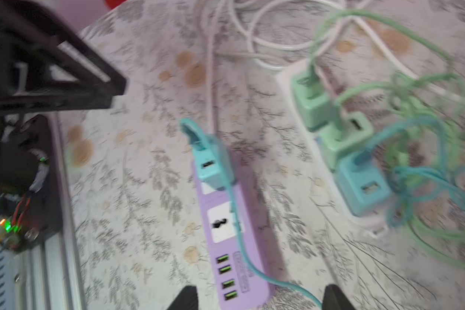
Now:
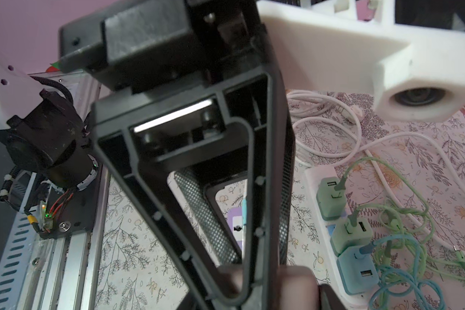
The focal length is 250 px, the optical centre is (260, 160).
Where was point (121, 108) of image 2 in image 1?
moved
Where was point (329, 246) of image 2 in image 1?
[323, 163]
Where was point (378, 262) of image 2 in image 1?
[390, 164]
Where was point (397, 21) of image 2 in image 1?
moved
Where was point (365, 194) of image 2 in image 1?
[364, 79]
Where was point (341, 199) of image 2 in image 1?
[320, 97]
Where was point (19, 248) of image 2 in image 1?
[0, 269]
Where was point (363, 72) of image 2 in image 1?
moved
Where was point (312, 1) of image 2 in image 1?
moved
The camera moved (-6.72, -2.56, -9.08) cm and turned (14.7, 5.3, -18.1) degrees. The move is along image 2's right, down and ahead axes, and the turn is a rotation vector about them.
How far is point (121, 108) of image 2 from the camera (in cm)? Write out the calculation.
Match in image 1: it moved, so can't triangulate
Estimated depth ≈ 8.0 cm
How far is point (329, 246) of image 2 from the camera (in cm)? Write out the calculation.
Match in image 1: (323, 163)
Lens distortion: small, but non-square pixels can throw off triangulation
Estimated depth ≈ 33.7 cm
